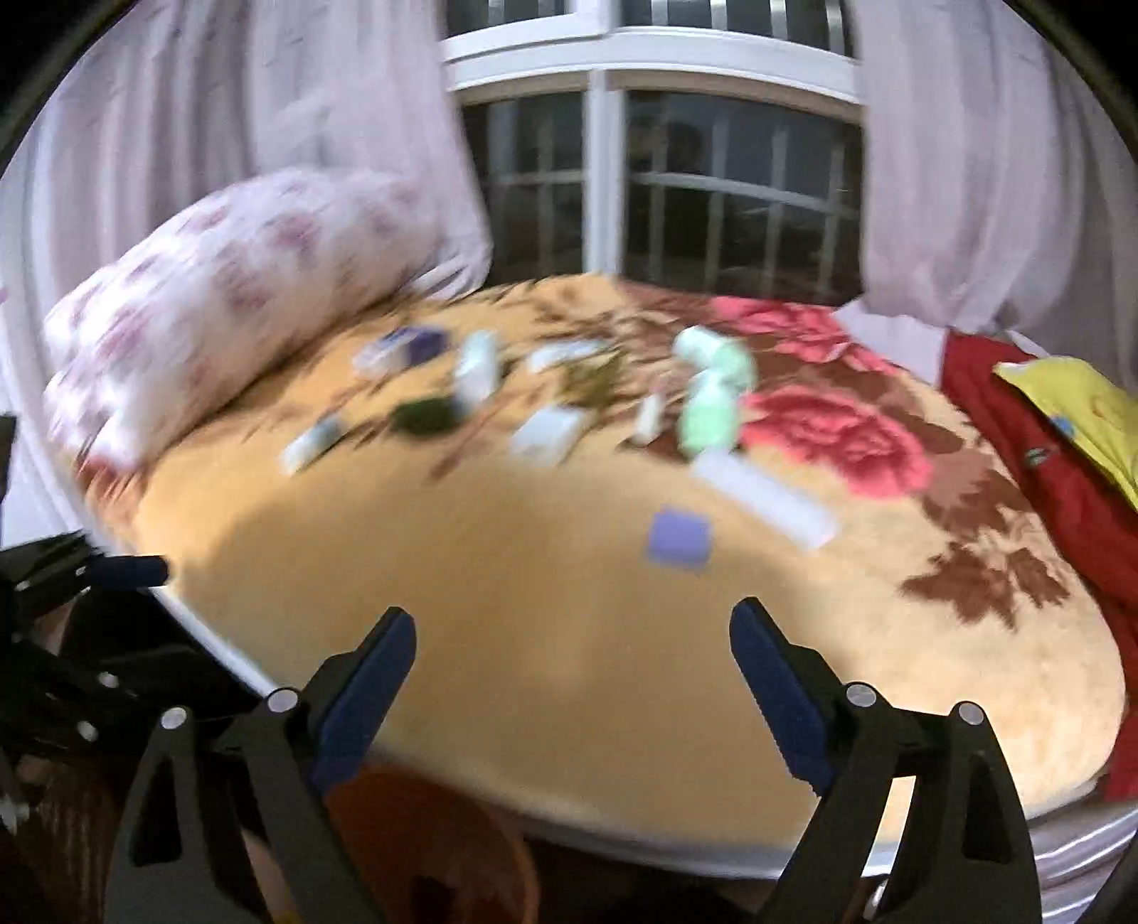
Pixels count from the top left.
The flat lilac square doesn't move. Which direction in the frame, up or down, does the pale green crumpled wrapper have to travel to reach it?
down
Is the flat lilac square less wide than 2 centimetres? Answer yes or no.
No
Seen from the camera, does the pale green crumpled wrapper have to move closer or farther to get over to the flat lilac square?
closer
